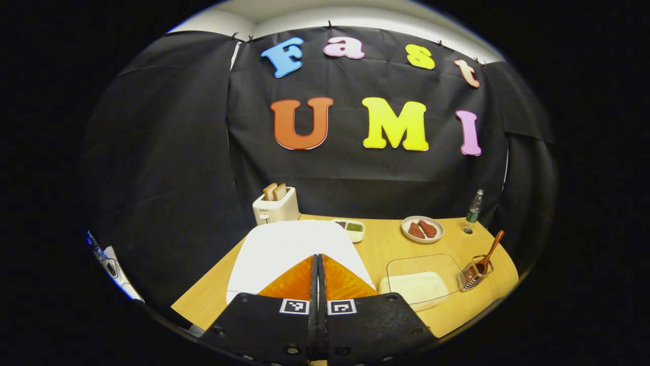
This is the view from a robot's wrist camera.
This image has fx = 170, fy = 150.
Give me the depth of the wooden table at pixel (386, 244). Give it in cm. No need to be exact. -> 53
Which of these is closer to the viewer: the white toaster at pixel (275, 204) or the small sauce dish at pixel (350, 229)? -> white toaster
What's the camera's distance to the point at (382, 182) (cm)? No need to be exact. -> 76
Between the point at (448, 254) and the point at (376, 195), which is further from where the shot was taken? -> point at (376, 195)
